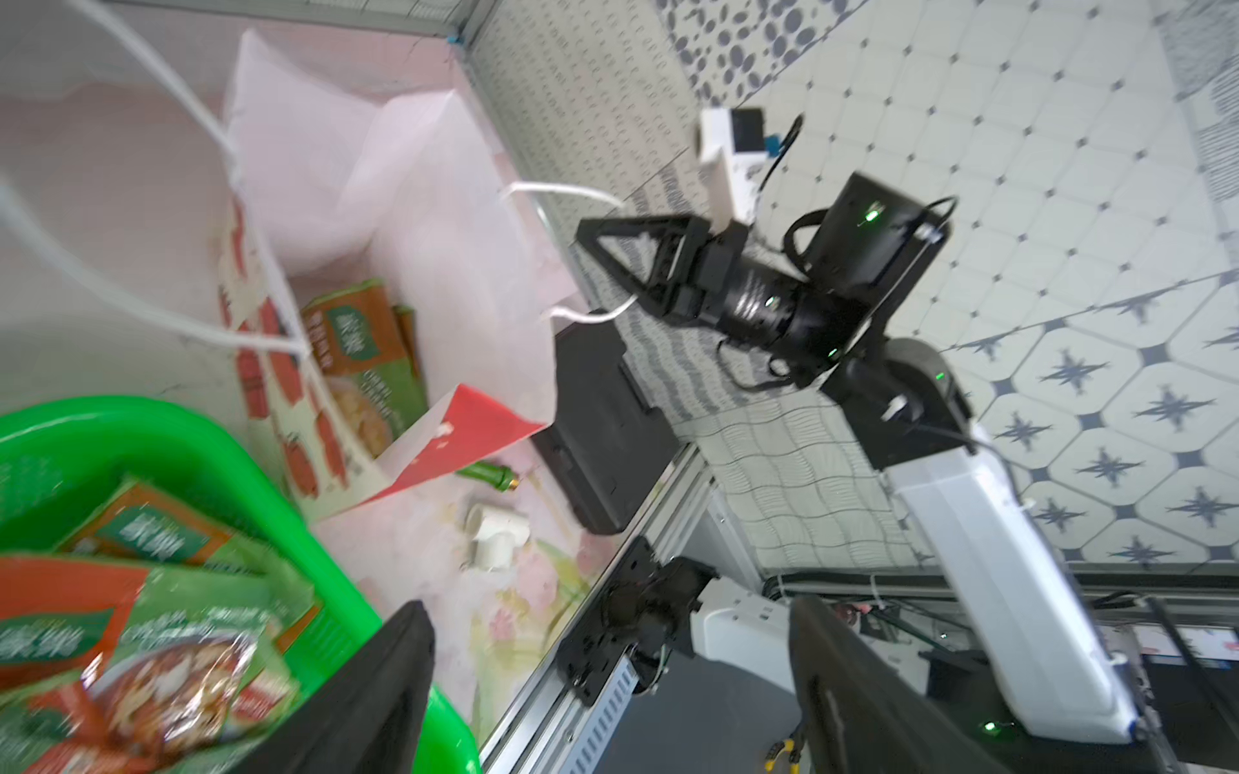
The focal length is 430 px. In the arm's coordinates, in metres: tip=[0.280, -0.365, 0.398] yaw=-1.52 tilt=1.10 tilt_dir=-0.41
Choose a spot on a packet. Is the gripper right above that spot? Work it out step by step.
Packet: at (144, 525)
Going straight down, the gripper lands at: (323, 611)
Gap right in the image ≈ -0.103 m
Gap up in the image ≈ 0.043 m
Image right, in the arm's axes = (cos(yaw), sin(yaw)) = (cos(-1.52), sin(-1.52)) = (0.051, -0.999)
Image up, in the arm's axes = (-sin(yaw), cos(yaw)) = (0.999, 0.051)
Move = gap right × image right + gap up × image up = -0.103 × (0.051, -0.999) + 0.043 × (0.999, 0.051) = (0.038, 0.105) m
New position = tip + move = (0.280, -0.365) + (0.038, 0.105) = (0.318, -0.260) m
Distance to move = √(0.038² + 0.105²) = 0.112 m
Lined up (within 0.02 m)? 0.112 ≥ 0.02, so no
